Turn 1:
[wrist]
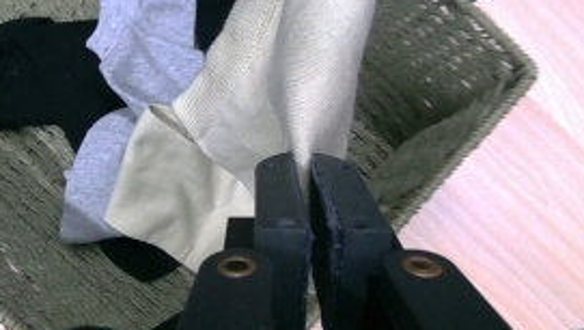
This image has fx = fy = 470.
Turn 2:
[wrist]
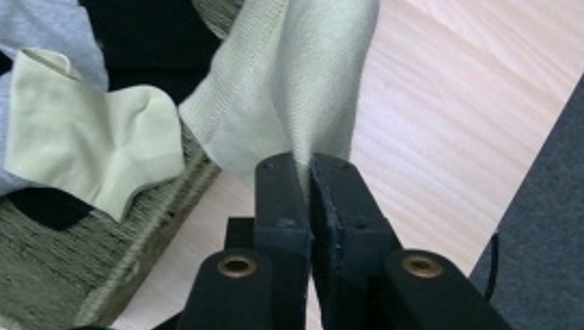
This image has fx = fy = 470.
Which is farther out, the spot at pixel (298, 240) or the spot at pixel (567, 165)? the spot at pixel (567, 165)
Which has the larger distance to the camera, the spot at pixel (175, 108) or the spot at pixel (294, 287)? the spot at pixel (175, 108)
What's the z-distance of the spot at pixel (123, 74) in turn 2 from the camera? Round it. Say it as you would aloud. thirty-three centimetres
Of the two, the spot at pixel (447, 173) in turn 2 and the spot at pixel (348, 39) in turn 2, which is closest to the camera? the spot at pixel (348, 39) in turn 2
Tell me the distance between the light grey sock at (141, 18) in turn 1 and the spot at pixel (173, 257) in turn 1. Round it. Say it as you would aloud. sixteen centimetres
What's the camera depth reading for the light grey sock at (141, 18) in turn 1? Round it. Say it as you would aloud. thirty centimetres
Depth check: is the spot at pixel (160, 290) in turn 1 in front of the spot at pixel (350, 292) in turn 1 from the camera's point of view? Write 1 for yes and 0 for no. 0
